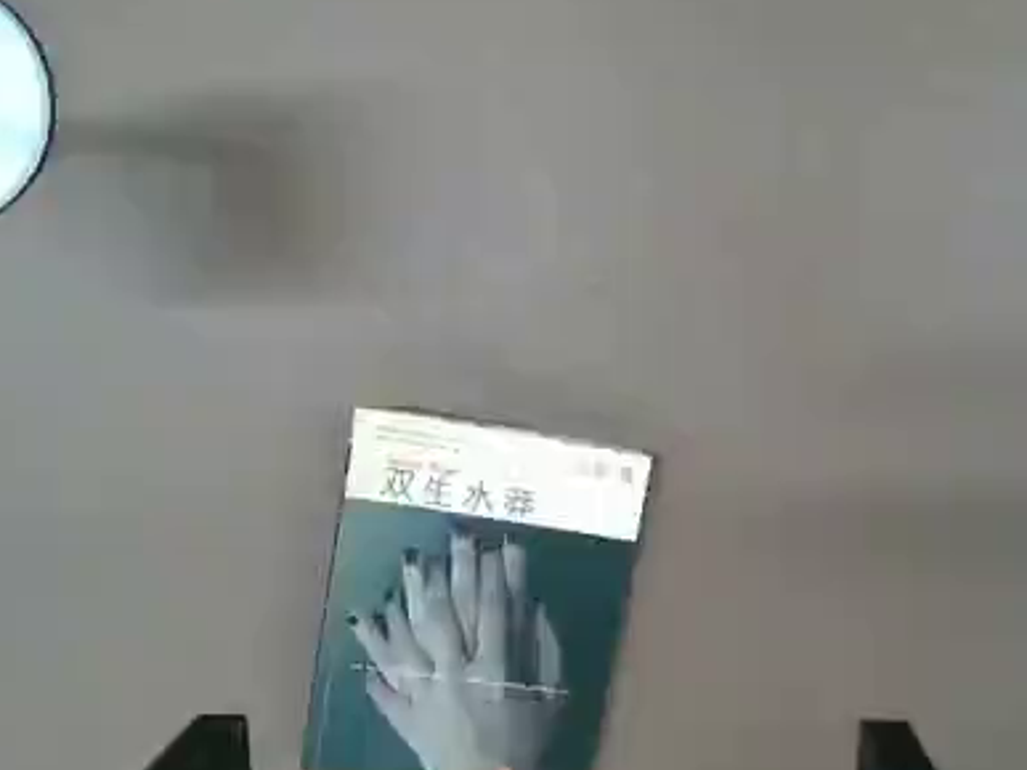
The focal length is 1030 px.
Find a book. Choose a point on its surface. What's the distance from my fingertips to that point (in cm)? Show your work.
Where the fingertips would meet: at (560, 734), depth: about 15.6 cm
Book: at (489, 537), depth: about 57.5 cm
Ahead = object depth - fingertip depth = 57.5 - 15.6 = 41.9 cm
Right of the fingertips: about -6.2 cm
Down from the fingertips: about 2.6 cm
Total distance = sqrt(ahead^2 + right^2 + down^2) = sqrt(41.9^2 + (-6.2)^2 + 2.6^2) = 42.4 cm
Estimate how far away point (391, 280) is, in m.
0.58
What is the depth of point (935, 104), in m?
0.56
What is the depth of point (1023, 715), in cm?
59.5
